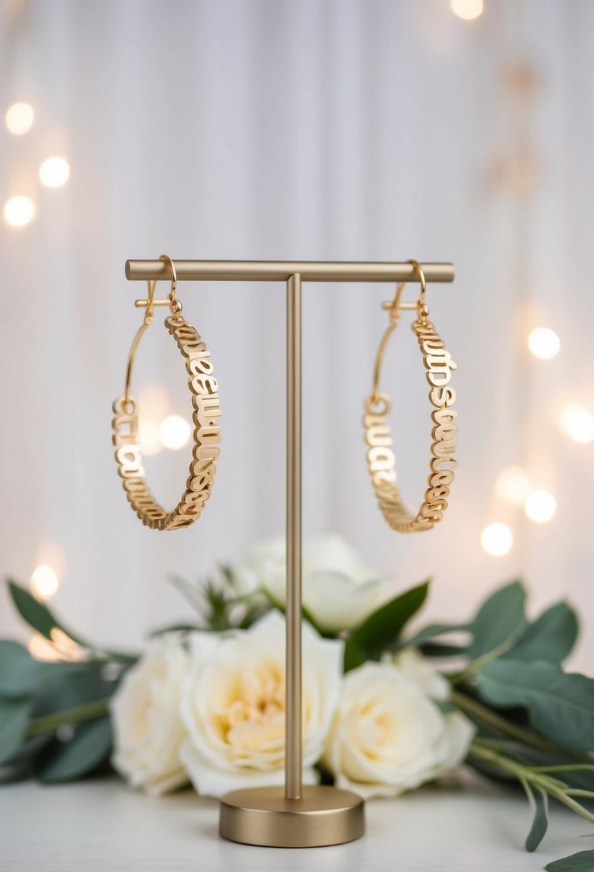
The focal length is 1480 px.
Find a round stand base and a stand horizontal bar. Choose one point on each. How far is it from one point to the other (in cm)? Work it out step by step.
Round stand base: at (291, 816), depth: about 36.6 cm
Stand horizontal bar: at (285, 270), depth: about 38.4 cm
Gap across the image: about 13.7 cm
Depth gap = 38.4 - 36.6 = 1.8 cm
Straight-line distance = sqrt(gap across the image^2 + depth gap^2) = sqrt(13.7^2 + 1.8^2) = 13.8 cm
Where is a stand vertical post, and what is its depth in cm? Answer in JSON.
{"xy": [294, 548], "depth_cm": 38.1}
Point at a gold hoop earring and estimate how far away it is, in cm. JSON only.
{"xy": [439, 419], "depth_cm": 36.6}
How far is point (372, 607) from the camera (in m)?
0.450
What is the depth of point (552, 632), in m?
0.443
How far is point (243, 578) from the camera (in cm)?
46.3
